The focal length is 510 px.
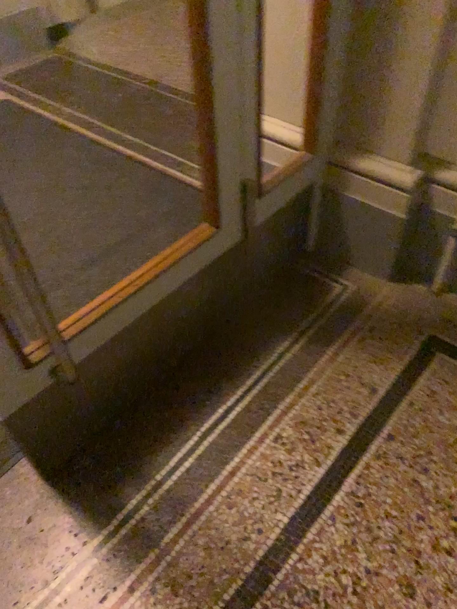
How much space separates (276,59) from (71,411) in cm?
129

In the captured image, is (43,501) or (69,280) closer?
(43,501)

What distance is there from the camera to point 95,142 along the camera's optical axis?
8.63 feet

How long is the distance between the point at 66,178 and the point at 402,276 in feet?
5.22

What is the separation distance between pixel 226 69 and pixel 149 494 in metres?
1.08

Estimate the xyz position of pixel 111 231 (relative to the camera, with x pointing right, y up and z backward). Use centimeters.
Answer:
(-48, 28, -211)

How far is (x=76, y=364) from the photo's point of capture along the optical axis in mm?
1222

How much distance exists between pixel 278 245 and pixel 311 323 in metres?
0.29

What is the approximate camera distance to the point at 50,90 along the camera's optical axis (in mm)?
3090

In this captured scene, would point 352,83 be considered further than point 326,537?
Yes

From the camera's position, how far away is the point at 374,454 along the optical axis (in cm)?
139

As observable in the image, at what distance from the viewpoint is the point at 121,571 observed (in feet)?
3.99

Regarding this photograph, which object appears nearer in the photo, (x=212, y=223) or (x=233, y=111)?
(x=233, y=111)

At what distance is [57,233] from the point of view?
2.11 m

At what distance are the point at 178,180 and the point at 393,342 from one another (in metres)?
1.24

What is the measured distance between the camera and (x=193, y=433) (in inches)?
57.6

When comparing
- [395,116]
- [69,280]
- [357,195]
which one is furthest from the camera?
[69,280]

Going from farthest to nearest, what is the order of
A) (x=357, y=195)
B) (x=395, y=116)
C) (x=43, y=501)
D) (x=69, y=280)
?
(x=69, y=280) > (x=357, y=195) > (x=395, y=116) > (x=43, y=501)

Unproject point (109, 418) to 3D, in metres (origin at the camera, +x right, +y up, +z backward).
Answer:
(-0.34, -0.35, -1.47)

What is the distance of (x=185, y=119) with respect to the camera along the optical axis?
110 inches

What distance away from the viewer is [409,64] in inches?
55.2

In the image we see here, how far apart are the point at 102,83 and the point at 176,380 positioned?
2305 millimetres

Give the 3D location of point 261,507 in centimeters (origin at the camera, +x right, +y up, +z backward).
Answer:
(9, -54, -131)
